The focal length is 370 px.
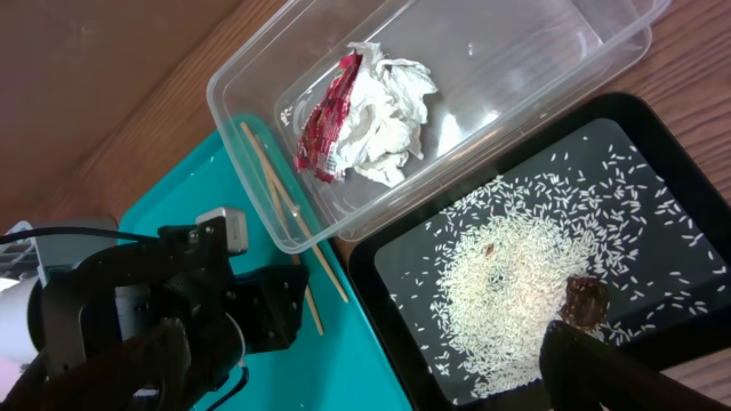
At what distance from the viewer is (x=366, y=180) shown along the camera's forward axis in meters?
0.38

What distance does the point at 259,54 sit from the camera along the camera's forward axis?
0.33 meters

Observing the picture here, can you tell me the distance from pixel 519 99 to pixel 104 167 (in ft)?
1.93

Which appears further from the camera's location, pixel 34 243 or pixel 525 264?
pixel 34 243

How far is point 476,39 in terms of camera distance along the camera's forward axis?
34.2 cm

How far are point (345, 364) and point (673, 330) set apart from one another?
0.28 metres

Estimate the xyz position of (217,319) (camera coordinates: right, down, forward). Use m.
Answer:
(-0.107, 0.085, 0.272)

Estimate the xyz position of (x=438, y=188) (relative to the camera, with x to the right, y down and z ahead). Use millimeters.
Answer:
(72, -14, 353)

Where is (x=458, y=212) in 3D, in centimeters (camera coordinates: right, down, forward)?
(9.0, 0.9, 34.5)

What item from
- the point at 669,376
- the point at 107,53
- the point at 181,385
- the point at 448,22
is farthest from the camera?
the point at 107,53

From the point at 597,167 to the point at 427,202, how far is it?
144mm

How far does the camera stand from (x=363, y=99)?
1.111 feet

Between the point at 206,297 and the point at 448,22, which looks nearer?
the point at 206,297

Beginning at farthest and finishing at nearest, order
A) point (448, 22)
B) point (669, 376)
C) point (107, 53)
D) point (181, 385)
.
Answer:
point (107, 53) > point (448, 22) > point (669, 376) > point (181, 385)

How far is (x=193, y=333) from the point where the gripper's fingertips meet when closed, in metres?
0.20

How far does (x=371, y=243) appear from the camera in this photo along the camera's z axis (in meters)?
0.38

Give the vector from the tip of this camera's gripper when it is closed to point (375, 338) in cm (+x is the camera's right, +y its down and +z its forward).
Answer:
(1.3, 9.6, 26.4)

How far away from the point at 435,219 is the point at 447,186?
33 millimetres

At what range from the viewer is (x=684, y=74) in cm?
27.8

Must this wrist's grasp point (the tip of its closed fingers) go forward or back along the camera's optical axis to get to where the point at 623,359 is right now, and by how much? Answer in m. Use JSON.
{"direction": "back", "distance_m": 0.024}

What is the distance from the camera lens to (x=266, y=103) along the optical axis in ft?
1.35

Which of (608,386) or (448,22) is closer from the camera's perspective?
(608,386)

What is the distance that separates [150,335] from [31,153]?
622 millimetres

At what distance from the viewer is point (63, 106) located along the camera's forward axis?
47.7cm

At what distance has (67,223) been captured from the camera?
0.50m

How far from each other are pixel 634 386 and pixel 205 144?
47.7cm

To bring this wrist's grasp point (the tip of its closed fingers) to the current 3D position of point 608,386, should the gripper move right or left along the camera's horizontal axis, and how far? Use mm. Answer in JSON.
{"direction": "right", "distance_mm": 47}
